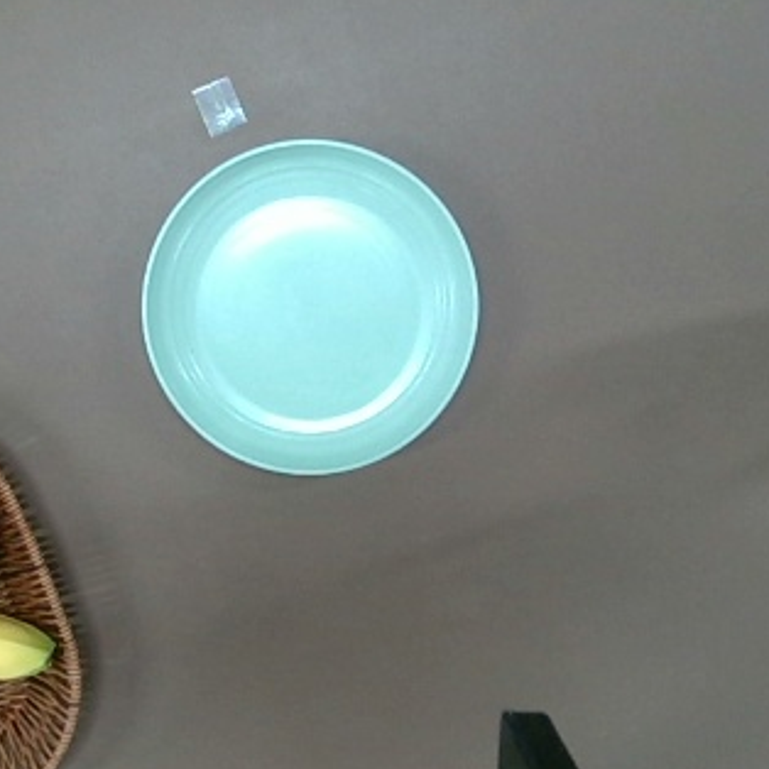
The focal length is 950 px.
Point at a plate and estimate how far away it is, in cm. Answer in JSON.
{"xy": [309, 277], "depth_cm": 57.8}
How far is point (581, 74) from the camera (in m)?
0.566
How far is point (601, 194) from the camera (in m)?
0.574
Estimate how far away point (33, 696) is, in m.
0.596
